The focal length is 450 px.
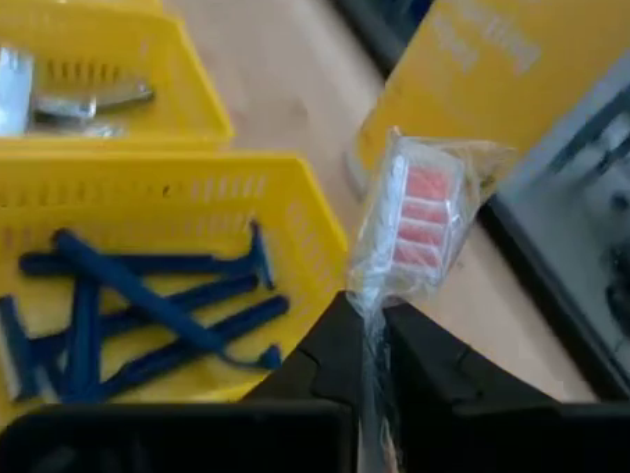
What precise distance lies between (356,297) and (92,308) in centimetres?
13.2

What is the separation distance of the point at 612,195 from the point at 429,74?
2699 millimetres

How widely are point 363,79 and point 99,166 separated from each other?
0.321 metres

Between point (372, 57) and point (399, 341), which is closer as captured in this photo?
point (399, 341)

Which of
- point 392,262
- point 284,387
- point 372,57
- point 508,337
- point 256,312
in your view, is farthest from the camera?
point 372,57

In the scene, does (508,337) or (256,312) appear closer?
(256,312)

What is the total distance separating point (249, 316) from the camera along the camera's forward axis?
8.22 inches

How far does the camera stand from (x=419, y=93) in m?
0.268

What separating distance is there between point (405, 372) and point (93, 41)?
0.881ft

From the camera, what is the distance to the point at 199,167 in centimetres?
20.4

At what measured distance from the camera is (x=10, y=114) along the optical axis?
0.716 ft

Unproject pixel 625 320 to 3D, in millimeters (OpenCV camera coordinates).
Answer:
(1216, 330, 1735)

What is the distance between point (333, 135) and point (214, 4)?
7.34 inches

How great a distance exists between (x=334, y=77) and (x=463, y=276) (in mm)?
231

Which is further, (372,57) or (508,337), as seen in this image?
(372,57)

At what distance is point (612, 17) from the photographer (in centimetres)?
20.1

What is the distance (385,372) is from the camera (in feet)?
0.286

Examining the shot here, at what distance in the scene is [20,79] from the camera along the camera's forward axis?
226mm

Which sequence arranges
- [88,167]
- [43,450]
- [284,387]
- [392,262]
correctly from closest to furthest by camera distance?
1. [43,450]
2. [284,387]
3. [392,262]
4. [88,167]

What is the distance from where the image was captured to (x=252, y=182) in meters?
0.227

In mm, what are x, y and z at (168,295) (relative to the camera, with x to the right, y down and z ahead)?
(-68, 27, 209)

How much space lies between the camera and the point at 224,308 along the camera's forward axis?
0.708 feet

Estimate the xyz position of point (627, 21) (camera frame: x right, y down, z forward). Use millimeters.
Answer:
(144, -99, 203)
